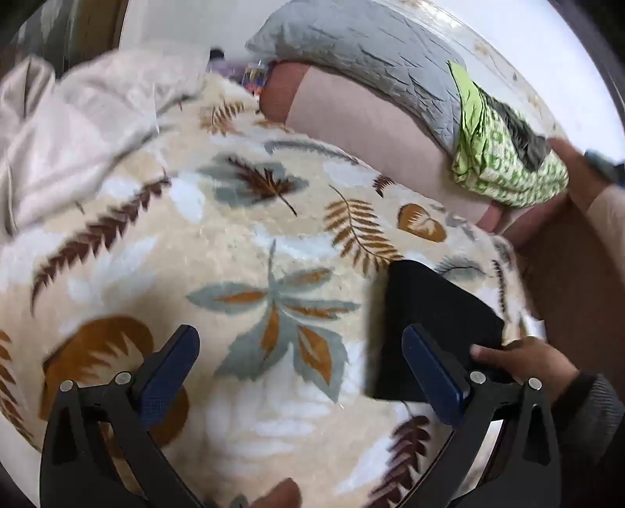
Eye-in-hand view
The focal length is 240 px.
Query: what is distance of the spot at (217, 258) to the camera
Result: 20.2 centimetres
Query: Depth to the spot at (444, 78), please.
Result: 41.7 centimetres
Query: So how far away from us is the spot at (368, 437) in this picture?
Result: 13.7 centimetres
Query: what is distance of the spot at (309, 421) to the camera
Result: 13.8 centimetres
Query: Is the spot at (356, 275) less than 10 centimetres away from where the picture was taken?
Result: nope
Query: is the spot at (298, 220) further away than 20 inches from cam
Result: nope
